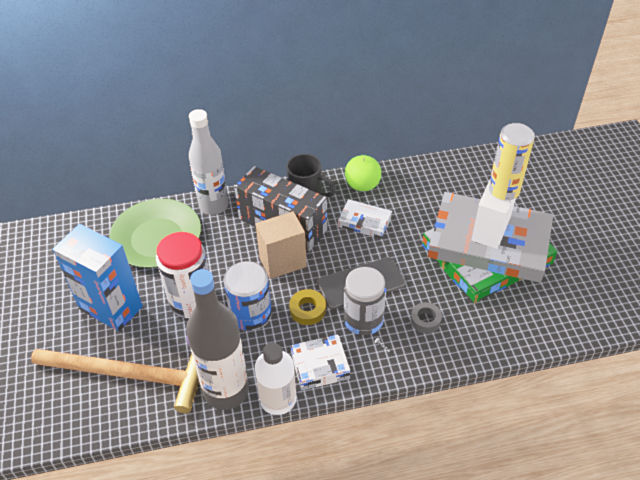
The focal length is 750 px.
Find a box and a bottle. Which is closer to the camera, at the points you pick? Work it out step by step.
Box: at (491, 219), depth ≈ 129.5 cm
Bottle: at (275, 380), depth ≈ 113.8 cm
Depths: 113.8 < 129.5
Answer: bottle
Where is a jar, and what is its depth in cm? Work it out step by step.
Location: (179, 268)
Edge pixels: (162, 280), (207, 267)
Size in pixels = √((207 - 162)² + (280 - 267)²) = 47 px
Real size ≈ 7.8 cm
Distance = focal length · real size / size in pixels = 750 · 7.8 / 47 = 124.5 cm
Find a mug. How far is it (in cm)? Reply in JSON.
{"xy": [308, 168], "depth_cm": 152.5}
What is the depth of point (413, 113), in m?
1.823
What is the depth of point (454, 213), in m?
1.399
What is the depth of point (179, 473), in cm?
203.7
